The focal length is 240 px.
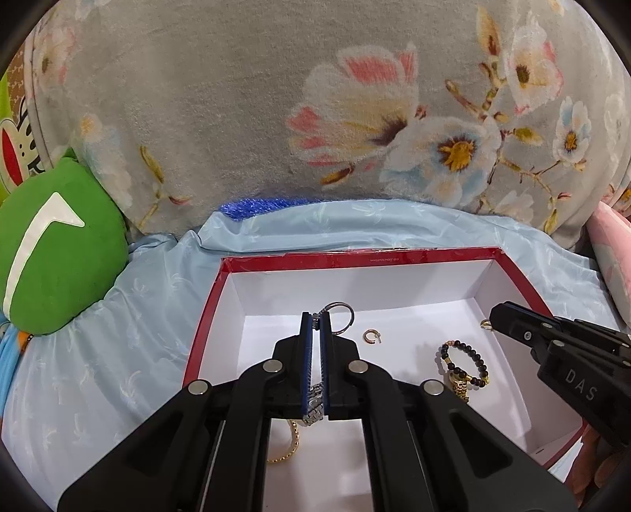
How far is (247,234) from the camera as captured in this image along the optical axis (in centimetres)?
36.4

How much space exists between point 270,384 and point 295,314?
21.2 centimetres

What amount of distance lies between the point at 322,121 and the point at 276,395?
0.310m

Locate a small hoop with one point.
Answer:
(371, 336)

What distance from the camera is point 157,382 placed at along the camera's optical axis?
7.79 inches

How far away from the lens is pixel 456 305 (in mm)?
284

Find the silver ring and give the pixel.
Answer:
(340,318)

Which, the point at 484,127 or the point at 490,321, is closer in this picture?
the point at 490,321

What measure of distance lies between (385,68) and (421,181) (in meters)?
0.192

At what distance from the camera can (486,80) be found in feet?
0.683

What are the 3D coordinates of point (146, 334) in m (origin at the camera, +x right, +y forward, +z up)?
(-0.214, 0.242, -0.099)

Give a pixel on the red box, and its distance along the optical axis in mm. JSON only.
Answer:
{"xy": [355, 258], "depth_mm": 237}

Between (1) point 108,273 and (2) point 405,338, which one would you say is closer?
(2) point 405,338

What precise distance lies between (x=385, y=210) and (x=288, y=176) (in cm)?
15.7

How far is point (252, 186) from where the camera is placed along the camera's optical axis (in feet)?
1.182

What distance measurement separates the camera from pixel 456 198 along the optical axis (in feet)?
1.238

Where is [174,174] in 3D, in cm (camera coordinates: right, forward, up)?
(-21.7, 31.2, 12.5)

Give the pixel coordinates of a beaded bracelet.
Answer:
[463, 360]

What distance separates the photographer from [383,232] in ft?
1.175

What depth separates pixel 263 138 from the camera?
300 mm

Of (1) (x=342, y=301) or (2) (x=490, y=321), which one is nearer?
(2) (x=490, y=321)
